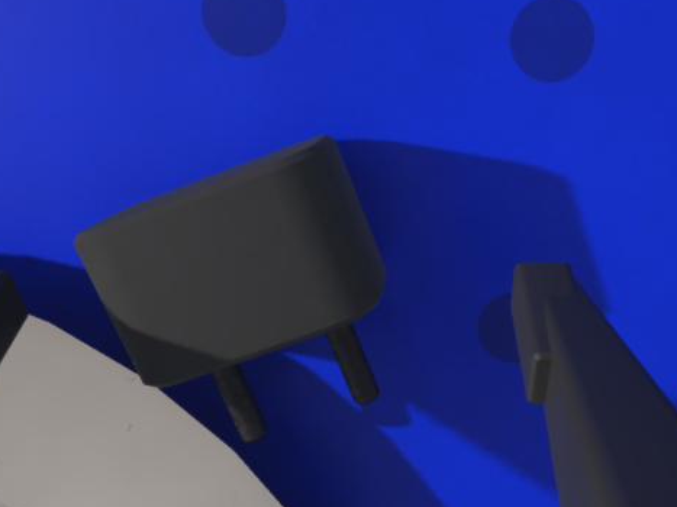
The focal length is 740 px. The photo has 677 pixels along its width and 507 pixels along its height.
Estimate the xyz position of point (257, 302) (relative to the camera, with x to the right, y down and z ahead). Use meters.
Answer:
(-0.011, 0.006, 0.100)

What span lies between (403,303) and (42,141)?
6.4 centimetres

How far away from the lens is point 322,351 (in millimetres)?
129

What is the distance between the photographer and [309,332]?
0.330ft

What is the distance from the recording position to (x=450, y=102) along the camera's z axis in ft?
0.379

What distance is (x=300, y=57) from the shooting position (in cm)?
11.6

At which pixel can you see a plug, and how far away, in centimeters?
(241,274), 9.9 centimeters

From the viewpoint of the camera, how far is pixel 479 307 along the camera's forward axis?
0.124 meters

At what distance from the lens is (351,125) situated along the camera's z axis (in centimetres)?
11.8

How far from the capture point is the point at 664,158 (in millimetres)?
114

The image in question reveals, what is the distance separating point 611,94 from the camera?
113 mm

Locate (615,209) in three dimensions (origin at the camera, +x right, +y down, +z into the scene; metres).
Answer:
(0.045, -0.007, 0.117)
